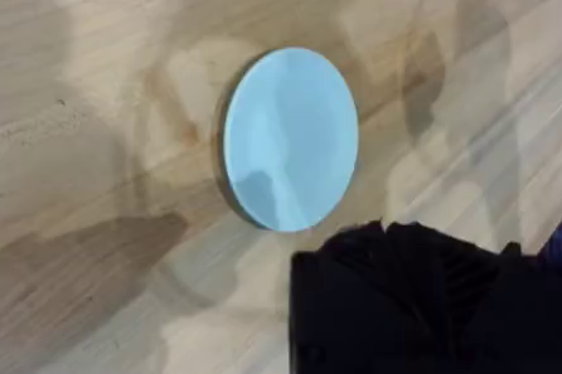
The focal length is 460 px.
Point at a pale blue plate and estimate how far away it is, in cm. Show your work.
Pixel: (290, 124)
Endpoints: (283, 231), (298, 48)
Span in the image = sqrt((298 - 283)**2 + (231 - 48)**2) = 184 px
Actual span ~ 11.6 cm
Distance from the camera = focal length * actual span / span in the image = 460 * 11.6 / 184 = 29.0 cm
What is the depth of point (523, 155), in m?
0.55
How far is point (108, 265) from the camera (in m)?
0.23
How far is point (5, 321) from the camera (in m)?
0.20
